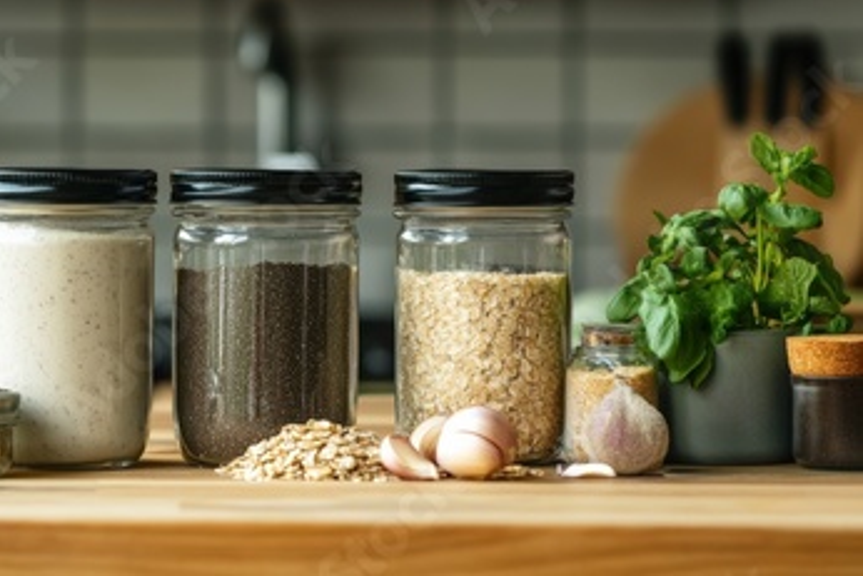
<question>Quick check: how far is the tall glass jar @ (68,310) from pixel (425,335)?
A: 0.25 meters B: 0.17 meters</question>
<answer>B</answer>
<question>what depth is the fresh green herb bunch @ (737,268) at
A: 1.50 meters B: 2.85 meters</question>
<answer>A</answer>
<question>what is distance of the pile of oats to the camera
A: 2.85 meters B: 0.71 meters C: 1.42 meters D: 0.36 meters</question>
<answer>C</answer>
<question>Let me know the depth of the tall glass jar @ (68,310).
A: 1.46 meters B: 2.27 meters</question>
<answer>A</answer>
<question>Estimate, in the real 3D scene, the distance from the black screw lid @ (265,188) to pixel (285,250).
A: 0.05 meters B: 0.04 meters</question>
<answer>B</answer>
